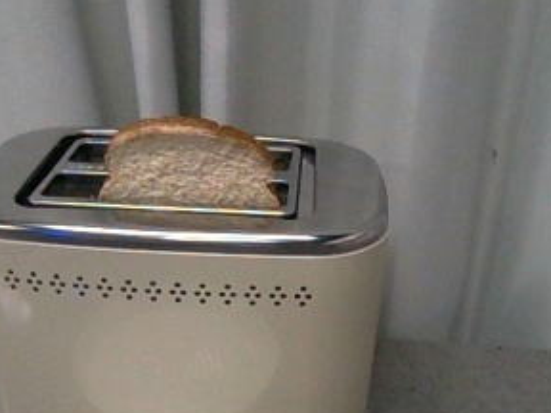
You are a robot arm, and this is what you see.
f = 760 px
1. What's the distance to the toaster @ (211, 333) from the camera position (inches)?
approx. 16.7 in
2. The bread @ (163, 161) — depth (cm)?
approx. 41.1 cm
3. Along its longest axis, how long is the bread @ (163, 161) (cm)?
approx. 9.0 cm
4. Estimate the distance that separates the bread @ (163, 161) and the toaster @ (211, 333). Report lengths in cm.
approx. 9.8 cm
